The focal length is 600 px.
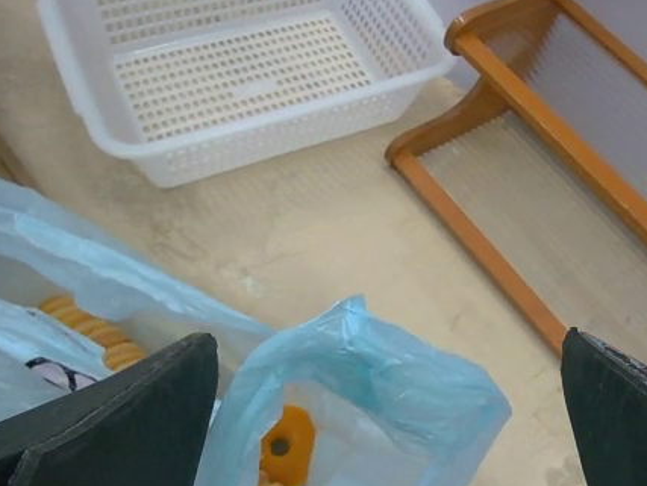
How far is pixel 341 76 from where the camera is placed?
0.692 m

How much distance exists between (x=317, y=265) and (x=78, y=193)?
237mm

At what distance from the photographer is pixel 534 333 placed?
0.541 metres

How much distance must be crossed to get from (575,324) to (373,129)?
29.7 cm

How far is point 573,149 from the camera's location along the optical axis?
1.497ft

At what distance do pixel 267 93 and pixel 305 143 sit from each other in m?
0.094

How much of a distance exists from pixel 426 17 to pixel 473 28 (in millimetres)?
106

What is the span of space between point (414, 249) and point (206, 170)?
0.213 meters

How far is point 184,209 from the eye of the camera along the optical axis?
1.943 feet

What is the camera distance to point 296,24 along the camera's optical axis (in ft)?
2.397

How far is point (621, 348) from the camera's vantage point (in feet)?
1.761

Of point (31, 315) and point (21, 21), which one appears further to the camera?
point (21, 21)

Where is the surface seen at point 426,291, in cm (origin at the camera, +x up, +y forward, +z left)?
(-4.6, 55.8, -9.8)

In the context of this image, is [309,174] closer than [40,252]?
No

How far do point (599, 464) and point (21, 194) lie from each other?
0.915 ft

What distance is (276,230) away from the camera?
0.585m

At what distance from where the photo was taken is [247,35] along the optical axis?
0.717 m

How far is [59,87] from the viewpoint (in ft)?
2.175

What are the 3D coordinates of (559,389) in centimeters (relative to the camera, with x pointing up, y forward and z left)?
(-13.3, 51.3, -21.4)

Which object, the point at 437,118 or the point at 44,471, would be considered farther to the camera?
the point at 437,118

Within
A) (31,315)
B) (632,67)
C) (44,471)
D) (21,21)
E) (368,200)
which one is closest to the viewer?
(44,471)

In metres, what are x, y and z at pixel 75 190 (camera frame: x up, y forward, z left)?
(0.050, 0.596, 0.234)

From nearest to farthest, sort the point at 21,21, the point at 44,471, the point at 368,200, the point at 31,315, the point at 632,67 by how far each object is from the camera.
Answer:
the point at 44,471 → the point at 31,315 → the point at 632,67 → the point at 368,200 → the point at 21,21
